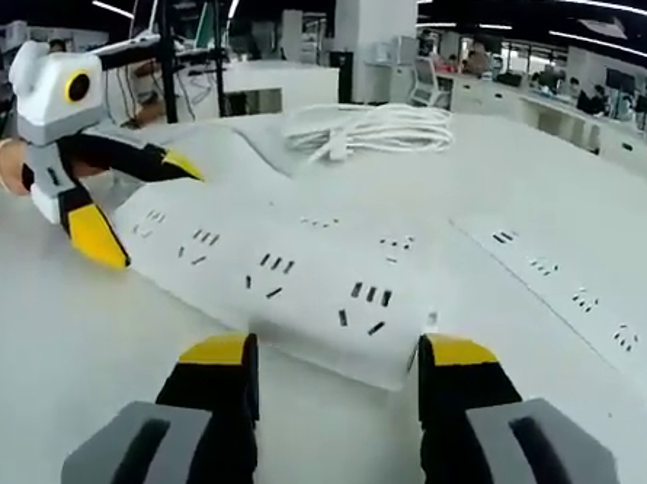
Of the spot at pixel (525,109) and the spot at pixel (502,243), which sits deeper in the scene?
=> spot at pixel (525,109)
Of the spot at pixel (336,446) and the spot at pixel (295,220), which sits deeper in the scene?
=> spot at pixel (295,220)
Of the spot at pixel (404,66) and the spot at pixel (604,242), which sits deeper in the scene?
=> spot at pixel (404,66)
Tell me the distance between the camera and the spot at pixel (409,85). Use meters. Just the number.
=> 3.055
